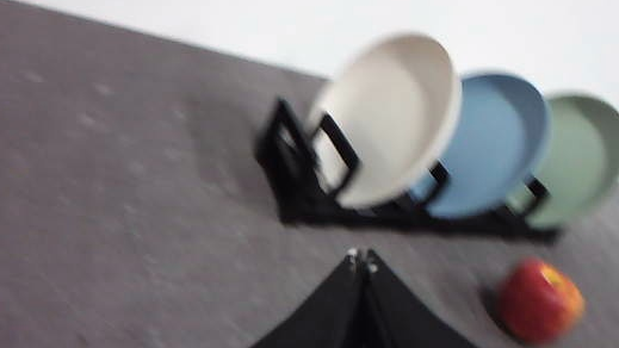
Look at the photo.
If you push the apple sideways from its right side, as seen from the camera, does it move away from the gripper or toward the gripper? toward the gripper
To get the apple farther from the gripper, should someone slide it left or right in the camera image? right
